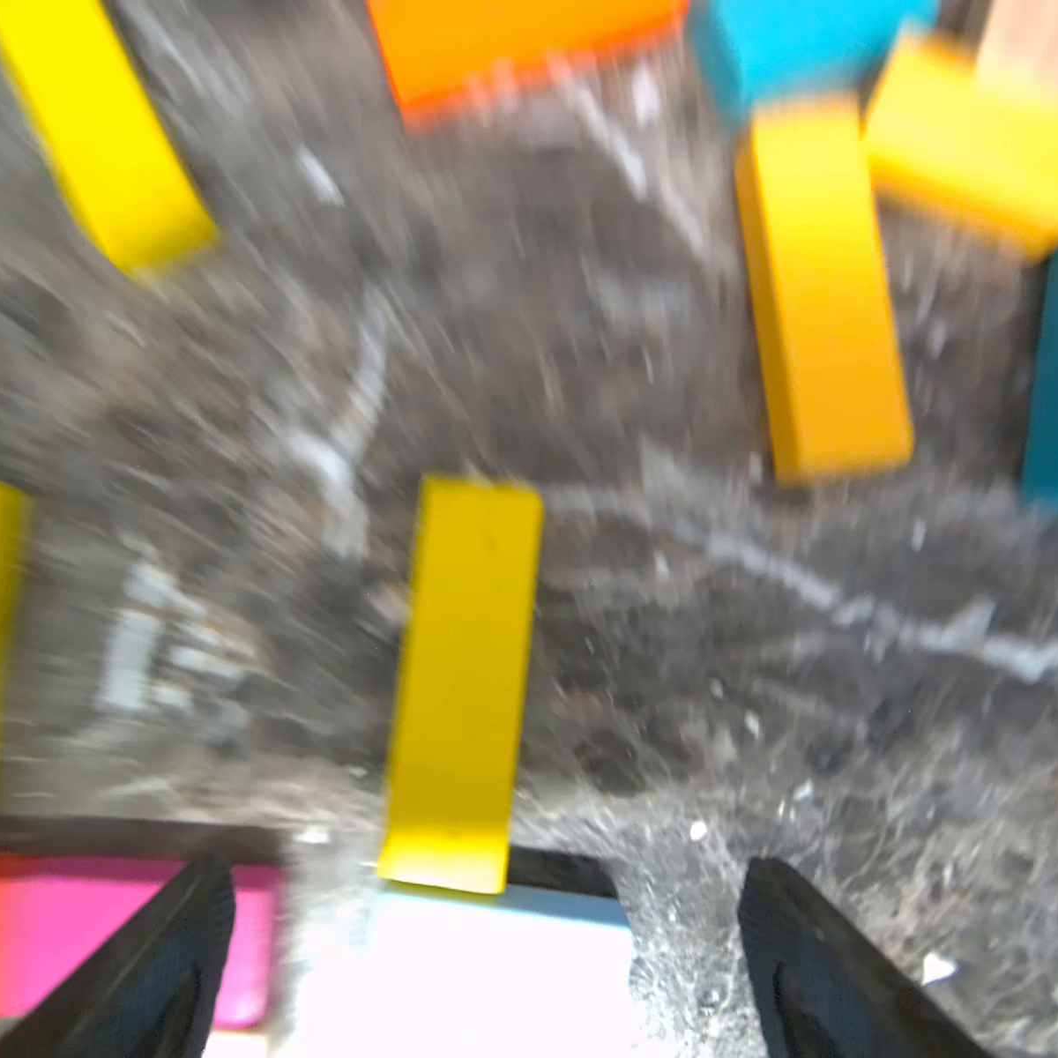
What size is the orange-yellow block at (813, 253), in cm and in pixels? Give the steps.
True span ≈ 9.6 cm
Opposite edges: (792, 107), (847, 474)
Span in pixels = √((847 − 792)² + (474 − 107)²) = 371 px
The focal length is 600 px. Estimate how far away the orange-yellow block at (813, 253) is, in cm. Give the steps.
Distance from the camera = focal length × true span / span in pixels = 600 × 9.6 / 371 = 15.5 cm
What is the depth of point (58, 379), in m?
0.175
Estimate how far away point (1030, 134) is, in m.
0.160
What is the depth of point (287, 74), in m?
0.185
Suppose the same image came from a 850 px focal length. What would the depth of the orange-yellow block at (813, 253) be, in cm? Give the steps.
Distance from the camera = focal length × true span / span in pixels = 850 × 9.6 / 371 = 22.0 cm
